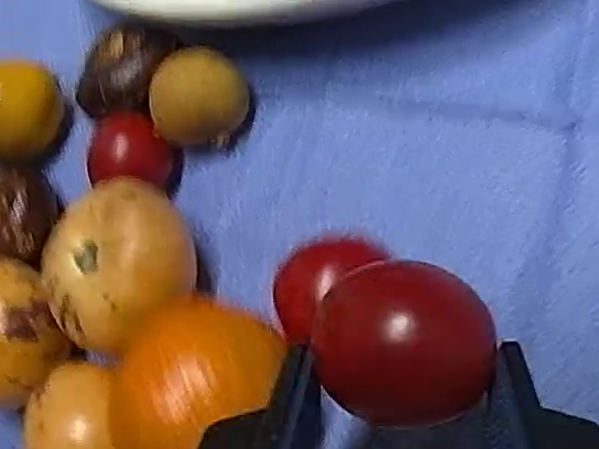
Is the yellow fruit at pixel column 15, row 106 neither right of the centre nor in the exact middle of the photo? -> Yes.
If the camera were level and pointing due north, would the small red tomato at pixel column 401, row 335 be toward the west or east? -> East.
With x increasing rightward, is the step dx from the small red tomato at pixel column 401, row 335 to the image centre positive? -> No.
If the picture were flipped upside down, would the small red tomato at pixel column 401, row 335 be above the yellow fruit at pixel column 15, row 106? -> Yes.
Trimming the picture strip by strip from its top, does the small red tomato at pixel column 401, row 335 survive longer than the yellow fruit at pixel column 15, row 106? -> Yes.
